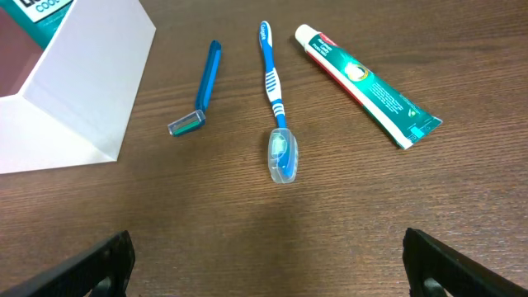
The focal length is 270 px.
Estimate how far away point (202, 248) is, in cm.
18.6
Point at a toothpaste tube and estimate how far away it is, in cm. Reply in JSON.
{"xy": [407, 123], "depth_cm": 19.1}
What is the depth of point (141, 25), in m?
0.307
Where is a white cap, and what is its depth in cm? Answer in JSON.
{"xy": [305, 33], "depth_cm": 24.3}
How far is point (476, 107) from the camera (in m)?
0.196
